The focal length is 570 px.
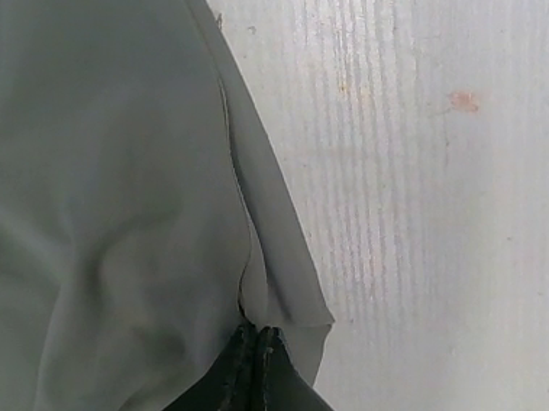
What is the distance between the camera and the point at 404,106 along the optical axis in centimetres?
15.7

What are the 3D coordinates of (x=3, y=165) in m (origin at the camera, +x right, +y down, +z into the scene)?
(-0.071, -0.010, 0.150)

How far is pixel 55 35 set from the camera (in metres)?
0.146

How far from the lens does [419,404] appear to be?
0.568 feet

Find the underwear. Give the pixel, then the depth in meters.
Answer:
(39, 252), 0.154 meters

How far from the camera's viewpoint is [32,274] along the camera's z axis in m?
0.156

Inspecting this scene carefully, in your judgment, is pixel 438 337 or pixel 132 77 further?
pixel 438 337

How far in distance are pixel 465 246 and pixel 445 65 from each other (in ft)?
0.171

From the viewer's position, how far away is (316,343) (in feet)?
0.546

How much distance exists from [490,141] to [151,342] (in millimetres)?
112

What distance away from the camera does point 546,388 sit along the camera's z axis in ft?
0.576

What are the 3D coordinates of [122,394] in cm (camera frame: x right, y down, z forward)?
(-4.4, 5.5, 16.1)

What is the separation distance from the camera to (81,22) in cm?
14.6

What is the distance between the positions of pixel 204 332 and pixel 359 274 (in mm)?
48

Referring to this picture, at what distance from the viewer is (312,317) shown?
0.540ft

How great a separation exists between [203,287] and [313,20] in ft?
0.255
